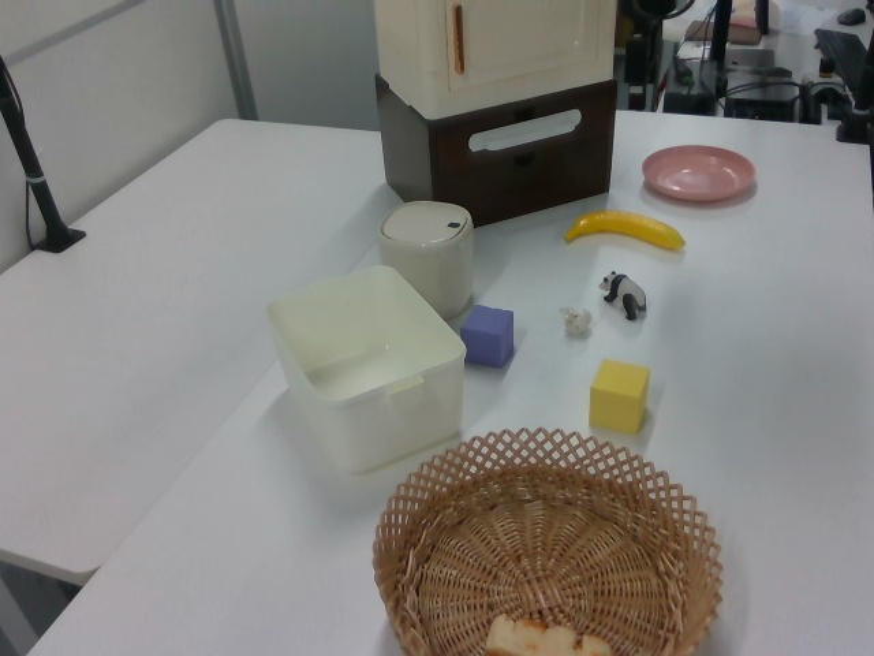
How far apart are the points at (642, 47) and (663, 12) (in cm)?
5.3
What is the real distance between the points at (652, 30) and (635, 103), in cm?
9.1
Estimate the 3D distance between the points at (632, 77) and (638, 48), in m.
0.037
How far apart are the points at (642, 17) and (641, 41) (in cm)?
3.7
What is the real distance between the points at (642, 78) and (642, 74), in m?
0.005
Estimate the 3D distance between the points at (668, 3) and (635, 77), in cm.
9.5
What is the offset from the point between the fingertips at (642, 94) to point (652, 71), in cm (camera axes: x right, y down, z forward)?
1.8, -3.8, 2.0
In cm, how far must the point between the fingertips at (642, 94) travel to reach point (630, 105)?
5.0
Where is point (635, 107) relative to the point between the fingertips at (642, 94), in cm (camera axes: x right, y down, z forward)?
-2.0, 2.8, -4.3
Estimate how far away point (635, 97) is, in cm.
109.0
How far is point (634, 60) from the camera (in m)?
1.046
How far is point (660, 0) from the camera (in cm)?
103.1
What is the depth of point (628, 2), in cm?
104.2
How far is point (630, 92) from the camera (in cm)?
109.5
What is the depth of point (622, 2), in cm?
105.1
